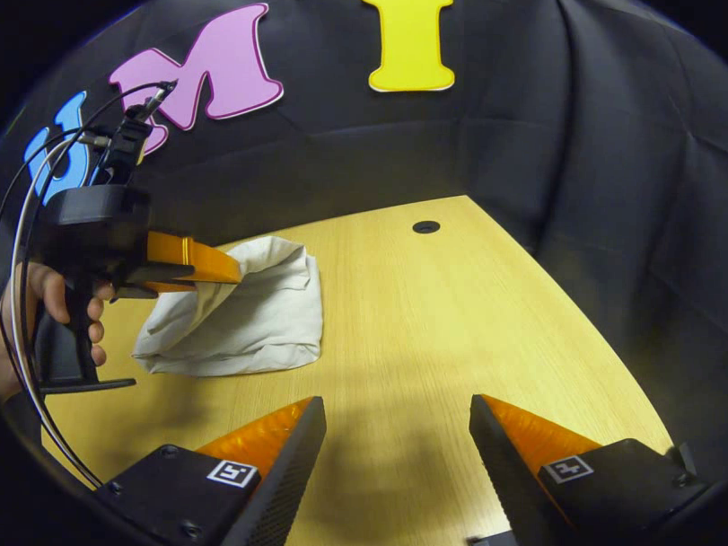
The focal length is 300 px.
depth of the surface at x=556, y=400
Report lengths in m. Roughly 0.214 metres
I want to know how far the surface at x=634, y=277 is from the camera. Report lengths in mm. Roughly 381 millimetres
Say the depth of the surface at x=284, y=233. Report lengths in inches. Roughly 25.4 inches
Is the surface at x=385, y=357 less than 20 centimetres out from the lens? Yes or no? No
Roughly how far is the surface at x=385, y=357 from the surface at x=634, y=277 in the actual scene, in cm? Roughly 52.0 centimetres
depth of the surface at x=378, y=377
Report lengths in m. Roughly 0.298 metres
